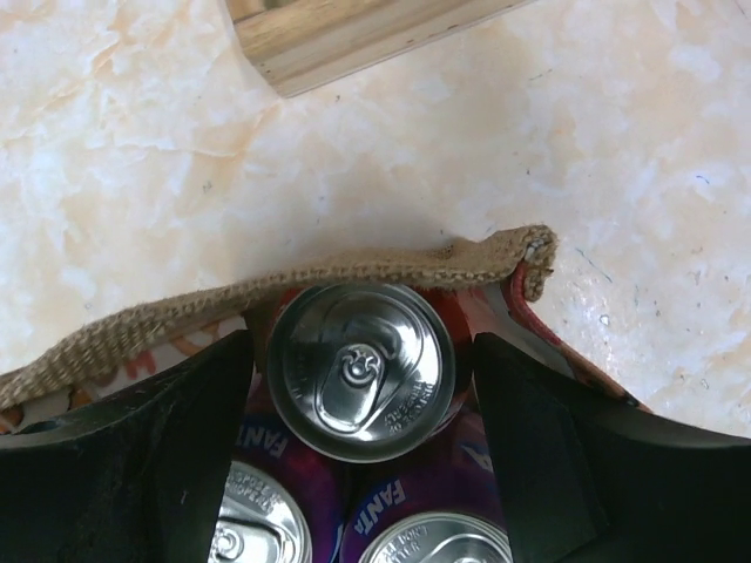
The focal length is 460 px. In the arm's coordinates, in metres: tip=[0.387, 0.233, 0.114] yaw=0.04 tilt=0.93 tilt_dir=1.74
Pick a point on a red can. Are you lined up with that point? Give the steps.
Red can: pixel (358, 370)
Going straight down, the gripper lands at: (363, 347)
Error right in the image ≈ 0.003 m
Error up in the image ≈ -0.004 m
Image right, in the arm's axes = (cos(yaw), sin(yaw)) = (cos(0.04), sin(0.04)) = (0.999, 0.040)
Image up, in the arm's axes = (-sin(yaw), cos(yaw)) = (-0.040, 0.999)
Move = error right × image right + error up × image up = 0.003 × (0.999, 0.040) + (-0.004) × (-0.040, 0.999) = (0.003, -0.004) m
Target = tip + move = (0.387, 0.233) + (0.003, -0.004) = (0.390, 0.229) m
Distance to move = √(0.003² + (-0.004)²) = 0.005 m
Lined up (within 0.02 m)? 0.005 < 0.02, so yes
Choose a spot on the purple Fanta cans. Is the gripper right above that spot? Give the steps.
Purple Fanta cans: pixel (434, 543)
Going straight down, the gripper lands at: (363, 347)
Error right in the image ≈ 0.024 m
Error up in the image ≈ -0.053 m
Image right, in the arm's axes = (cos(yaw), sin(yaw)) = (cos(0.04), sin(0.04)) = (0.999, 0.040)
Image up, in the arm's axes = (-sin(yaw), cos(yaw)) = (-0.040, 0.999)
Move = error right × image right + error up × image up = 0.024 × (0.999, 0.040) + (-0.053) × (-0.040, 0.999) = (0.026, -0.052) m
Target = tip + move = (0.387, 0.233) + (0.026, -0.052) = (0.413, 0.181) m
Distance to move = √(0.026² + (-0.052)²) = 0.058 m
Lined up (within 0.02 m)? 0.058 ≥ 0.02, so no
